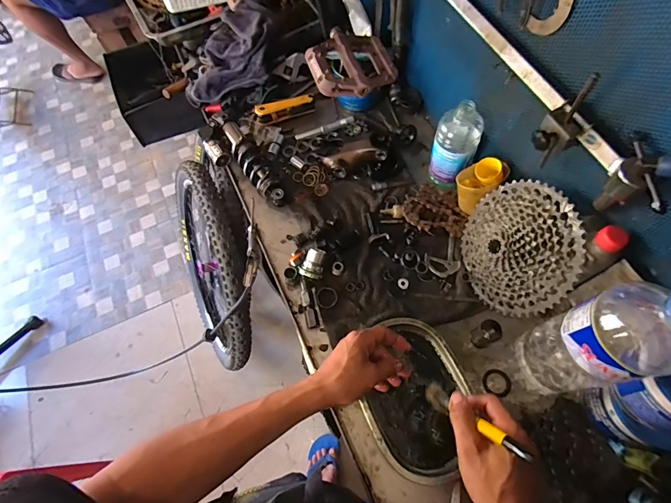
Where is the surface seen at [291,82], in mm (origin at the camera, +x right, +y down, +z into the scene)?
(-98, -381, 830)

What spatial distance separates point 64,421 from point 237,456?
4.425 ft

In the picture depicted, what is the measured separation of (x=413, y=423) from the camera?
53.1 centimetres

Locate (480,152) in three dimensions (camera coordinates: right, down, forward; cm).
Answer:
(25.2, -17.2, 64.0)

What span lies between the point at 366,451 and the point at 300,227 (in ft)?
1.267

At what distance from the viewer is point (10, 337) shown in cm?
145.2

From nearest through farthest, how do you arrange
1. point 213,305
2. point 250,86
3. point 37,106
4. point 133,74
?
point 250,86, point 133,74, point 213,305, point 37,106

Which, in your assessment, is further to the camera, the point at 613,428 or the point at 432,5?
the point at 432,5

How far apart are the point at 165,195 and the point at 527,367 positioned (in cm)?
171.2

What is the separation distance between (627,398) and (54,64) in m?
2.943

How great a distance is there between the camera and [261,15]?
0.767 m

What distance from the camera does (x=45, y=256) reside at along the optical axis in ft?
5.493

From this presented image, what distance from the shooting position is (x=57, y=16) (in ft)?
5.923

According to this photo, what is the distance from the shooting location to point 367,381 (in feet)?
1.496

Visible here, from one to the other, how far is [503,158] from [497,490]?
0.471 metres

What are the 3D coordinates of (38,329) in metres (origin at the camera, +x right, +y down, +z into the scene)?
(-1.199, 0.314, 1.487)

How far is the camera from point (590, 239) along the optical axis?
1.556 feet

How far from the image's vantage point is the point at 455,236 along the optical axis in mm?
648

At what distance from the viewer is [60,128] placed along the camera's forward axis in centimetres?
199.8

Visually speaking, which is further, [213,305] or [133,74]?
[213,305]

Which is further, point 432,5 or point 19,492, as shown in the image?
point 432,5

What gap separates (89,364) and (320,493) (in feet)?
4.487

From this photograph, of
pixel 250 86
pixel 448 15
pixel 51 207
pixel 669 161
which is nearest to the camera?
pixel 669 161
